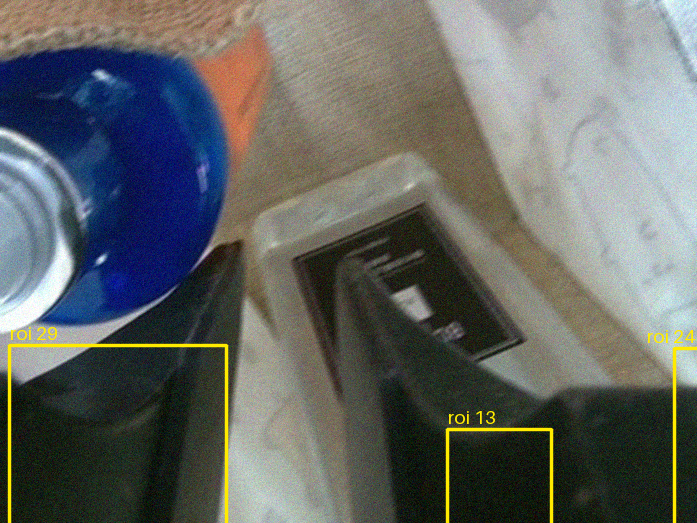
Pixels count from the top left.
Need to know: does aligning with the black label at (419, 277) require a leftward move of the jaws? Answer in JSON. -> {"result": false}
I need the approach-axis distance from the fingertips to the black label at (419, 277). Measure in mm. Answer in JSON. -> {"result_mm": 31}
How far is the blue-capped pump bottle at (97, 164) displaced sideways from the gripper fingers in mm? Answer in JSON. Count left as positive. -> {"left_mm": 36}
